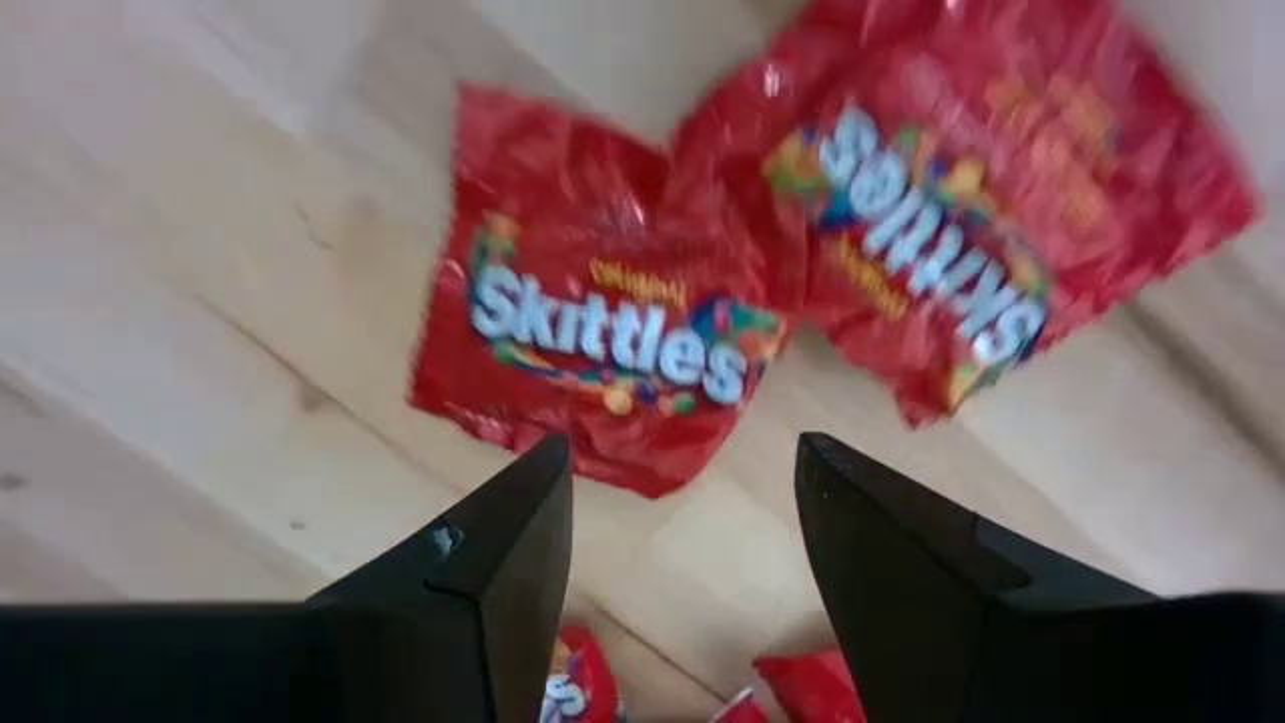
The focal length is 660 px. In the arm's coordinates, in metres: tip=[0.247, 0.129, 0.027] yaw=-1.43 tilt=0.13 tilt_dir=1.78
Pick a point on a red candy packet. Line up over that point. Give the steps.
Red candy packet: at (601, 352)
Spot straight below the gripper: (707, 416)
Error right in the picture ≈ -0.021 m
Error up in the picture ≈ 0.012 m
Picture right, in the arm's axes = (cos(yaw), sin(yaw)) = (cos(-1.43), sin(-1.43)) = (0.140, -0.990)
Picture up, in the arm's axes = (-sin(yaw), cos(yaw)) = (0.990, 0.140)
Move = error right × picture right + error up × picture up = -0.021 × (0.140, -0.990) + 0.012 × (0.990, 0.140) = (0.009, 0.022) m
Goal = tip + move = (0.247, 0.129) + (0.009, 0.022) = (0.256, 0.151) m
Distance to move = √(0.009² + 0.022²) = 0.024 m
Lined up before the move (within 0.02 m)? 0.024 ≥ 0.02, so no
